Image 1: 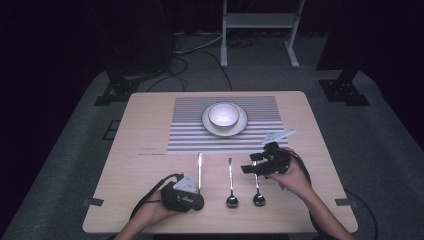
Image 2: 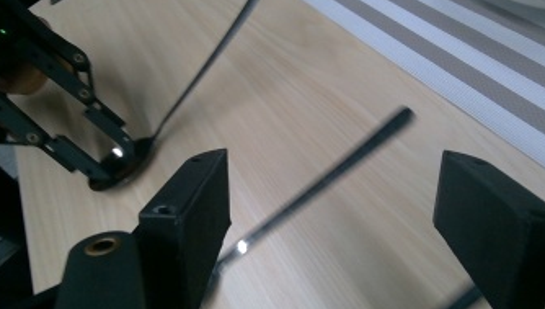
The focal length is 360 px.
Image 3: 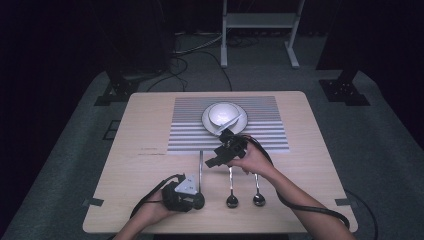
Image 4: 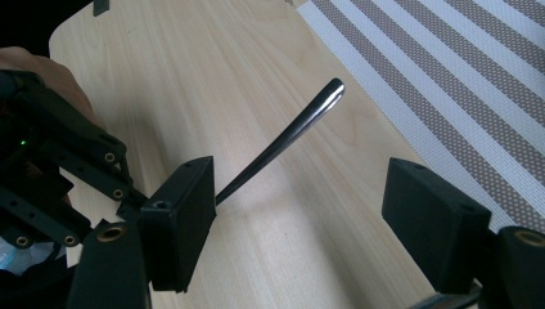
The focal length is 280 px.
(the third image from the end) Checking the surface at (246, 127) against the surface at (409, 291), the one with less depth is the surface at (409, 291).
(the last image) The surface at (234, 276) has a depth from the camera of 0.175 metres.
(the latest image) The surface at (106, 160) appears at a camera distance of 0.155 metres.
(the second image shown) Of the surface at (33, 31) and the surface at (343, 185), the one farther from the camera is the surface at (33, 31).
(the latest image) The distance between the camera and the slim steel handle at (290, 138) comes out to 0.134 metres.
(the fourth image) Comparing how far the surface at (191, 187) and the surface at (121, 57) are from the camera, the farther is the surface at (121, 57).
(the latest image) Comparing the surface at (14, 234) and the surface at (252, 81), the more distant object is the surface at (252, 81).
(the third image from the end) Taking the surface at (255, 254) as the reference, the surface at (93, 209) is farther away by 0.058 metres.
